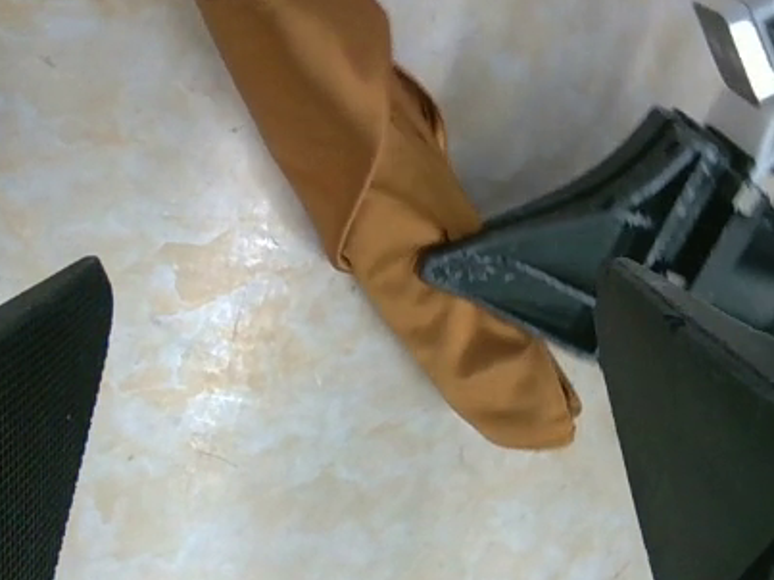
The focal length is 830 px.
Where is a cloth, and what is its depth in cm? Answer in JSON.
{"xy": [348, 120], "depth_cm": 28.9}
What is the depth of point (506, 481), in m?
0.433
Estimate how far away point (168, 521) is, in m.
0.346
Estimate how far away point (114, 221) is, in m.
0.314
